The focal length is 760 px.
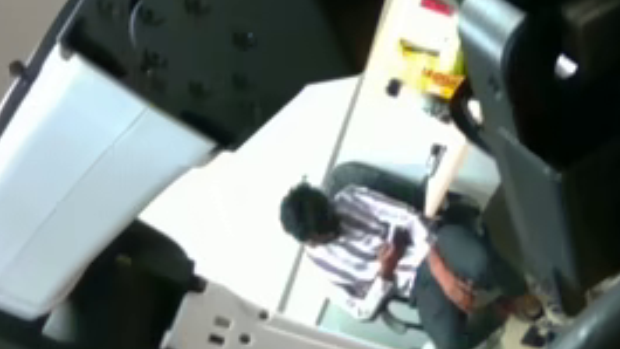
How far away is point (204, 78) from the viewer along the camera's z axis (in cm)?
21.0

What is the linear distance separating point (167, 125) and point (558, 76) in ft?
0.51

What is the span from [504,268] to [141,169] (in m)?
2.35

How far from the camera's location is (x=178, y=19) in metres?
0.20

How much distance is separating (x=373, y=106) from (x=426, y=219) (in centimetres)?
53.0

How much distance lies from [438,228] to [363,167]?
468 mm

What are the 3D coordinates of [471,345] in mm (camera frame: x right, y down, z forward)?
(566, 596, 2568)

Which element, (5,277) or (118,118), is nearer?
(118,118)

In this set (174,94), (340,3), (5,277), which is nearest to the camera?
(340,3)

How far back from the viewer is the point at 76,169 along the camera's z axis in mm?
271

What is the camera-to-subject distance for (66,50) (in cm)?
22.8

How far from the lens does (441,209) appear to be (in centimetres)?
262.1

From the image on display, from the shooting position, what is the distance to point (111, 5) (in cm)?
20.8

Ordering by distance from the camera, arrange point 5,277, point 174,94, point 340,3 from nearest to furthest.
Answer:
1. point 340,3
2. point 174,94
3. point 5,277

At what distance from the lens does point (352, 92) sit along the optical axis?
2.97 meters

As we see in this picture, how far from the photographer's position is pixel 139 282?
0.39 meters

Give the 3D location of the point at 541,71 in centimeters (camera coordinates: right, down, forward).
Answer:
(3.0, -1.3, 9.7)

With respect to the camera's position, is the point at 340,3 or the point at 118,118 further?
the point at 118,118

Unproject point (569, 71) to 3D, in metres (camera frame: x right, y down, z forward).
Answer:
(0.034, -0.014, 0.098)

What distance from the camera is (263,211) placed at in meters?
3.27

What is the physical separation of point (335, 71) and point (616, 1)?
105mm

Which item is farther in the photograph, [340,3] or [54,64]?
[54,64]

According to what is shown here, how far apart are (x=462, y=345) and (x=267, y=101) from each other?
2.50m
